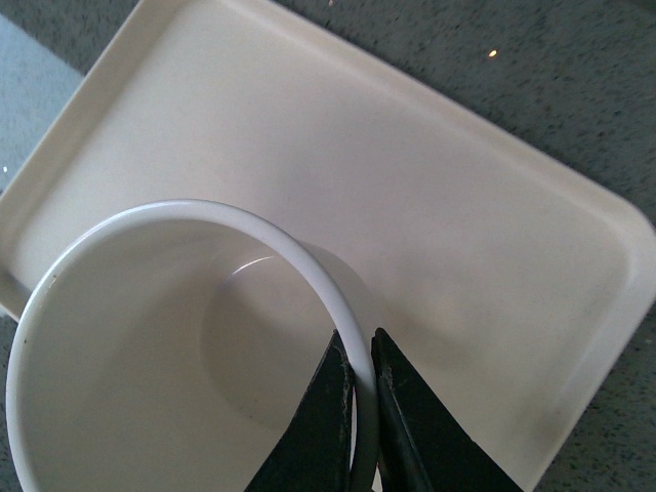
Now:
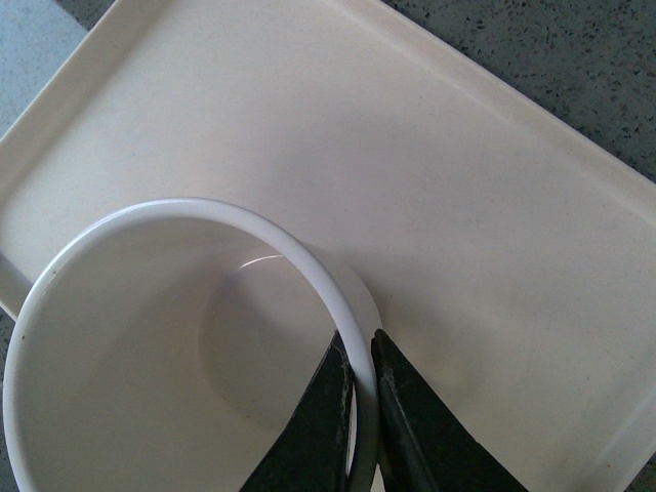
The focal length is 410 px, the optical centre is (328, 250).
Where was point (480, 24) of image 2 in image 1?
[421, 46]
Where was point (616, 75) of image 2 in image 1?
[539, 81]
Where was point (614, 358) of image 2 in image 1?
[557, 321]
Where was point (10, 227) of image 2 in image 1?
[25, 257]
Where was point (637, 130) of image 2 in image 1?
[560, 127]
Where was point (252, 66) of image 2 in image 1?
[228, 98]
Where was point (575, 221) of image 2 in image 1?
[515, 208]
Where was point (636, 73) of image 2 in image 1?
[555, 78]
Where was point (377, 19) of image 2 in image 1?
[333, 49]
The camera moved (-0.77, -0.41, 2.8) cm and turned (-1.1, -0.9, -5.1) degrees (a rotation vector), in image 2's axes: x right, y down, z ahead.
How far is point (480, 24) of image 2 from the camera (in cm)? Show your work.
In image 1: (421, 46)
Lens distortion: small
With the camera's turn undone = (421, 46) rotated by (1.1, 0.9, 5.1) degrees = (447, 45)
Shift in x = 447 - 480 = -33 px
Pixels from centre = 447 - 328 = 119 px
Depth = (focal length * move right - pixels from centre * move ahead) / shift = (410 * (-0.77) - 119 * 2.8) / (-33) = (-315.7 - 333.2) / (-33) = -648.9 / (-33) = 19.7 cm
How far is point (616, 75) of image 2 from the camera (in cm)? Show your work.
In image 1: (539, 81)
Lens distortion: small
With the camera's turn undone = (539, 81) rotated by (1.1, 0.9, 5.1) degrees = (564, 90)
Shift in x = 564 - 616 = -52 px
Pixels from centre = 564 - 328 = 236 px
Depth = (focal length * move right - pixels from centre * move ahead) / shift = (410 * (-0.77) - 236 * 2.8) / (-52) = (-315.7 - 660.8) / (-52) = -976.5 / (-52) = 18.8 cm
